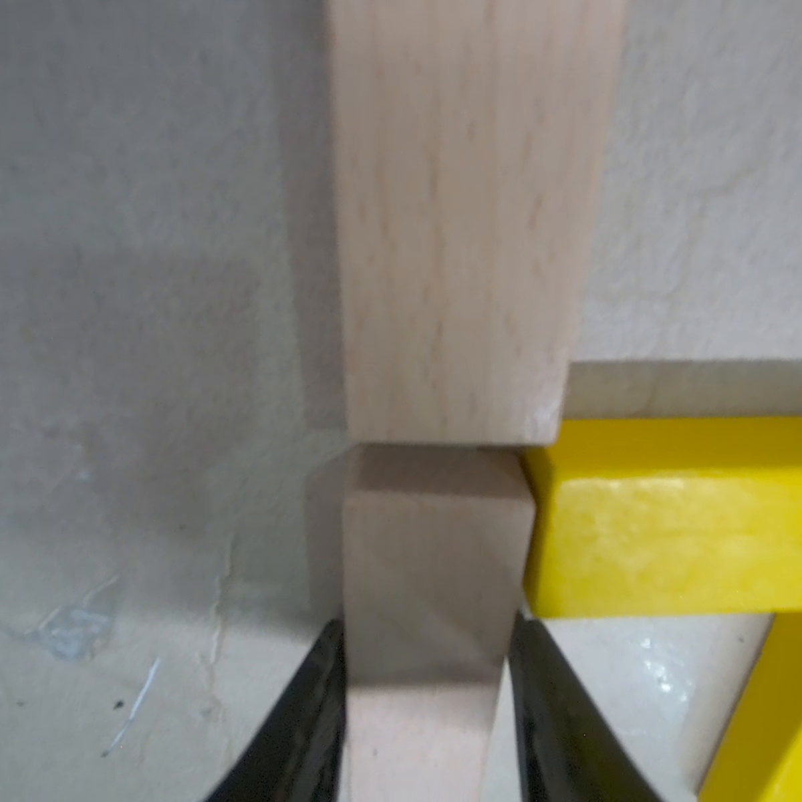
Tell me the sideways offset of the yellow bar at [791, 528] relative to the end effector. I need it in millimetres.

54 mm right to line up with the yellow bar at [791, 528].

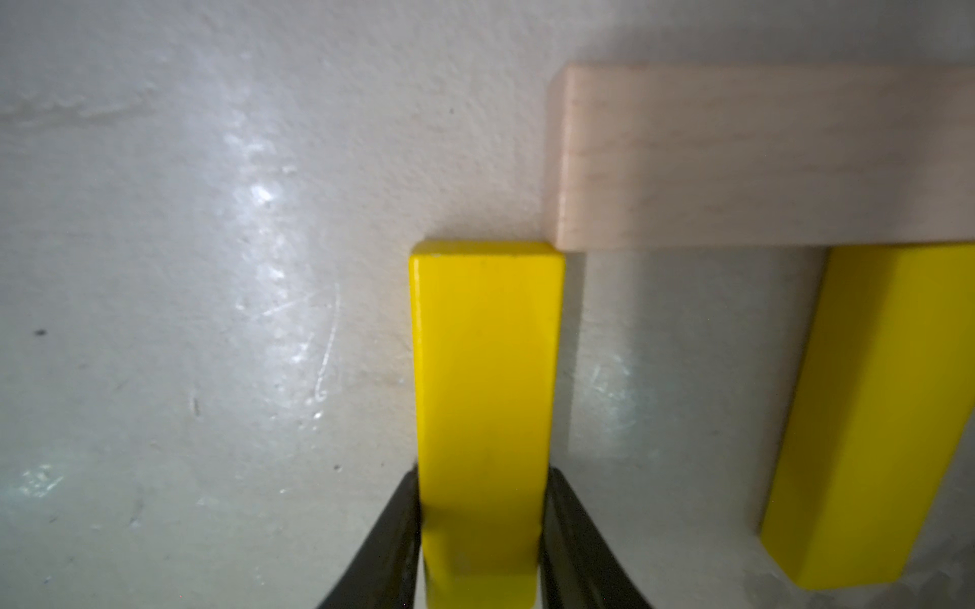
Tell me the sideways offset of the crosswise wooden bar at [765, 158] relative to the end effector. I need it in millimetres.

51 mm right to line up with the crosswise wooden bar at [765, 158].

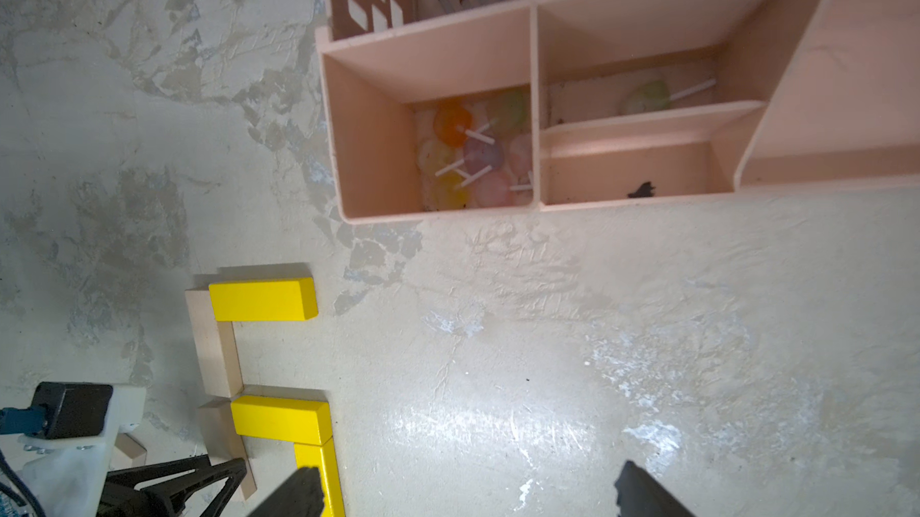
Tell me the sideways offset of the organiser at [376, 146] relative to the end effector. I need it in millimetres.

48 mm left to line up with the organiser at [376, 146].

